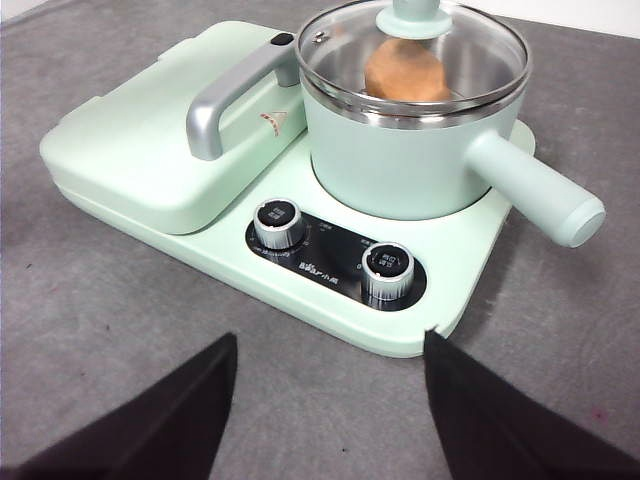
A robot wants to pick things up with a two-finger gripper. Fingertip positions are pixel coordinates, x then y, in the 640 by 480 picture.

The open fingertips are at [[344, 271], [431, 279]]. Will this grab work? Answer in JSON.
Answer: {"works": true}

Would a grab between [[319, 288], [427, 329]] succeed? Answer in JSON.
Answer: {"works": false, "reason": "misses"}

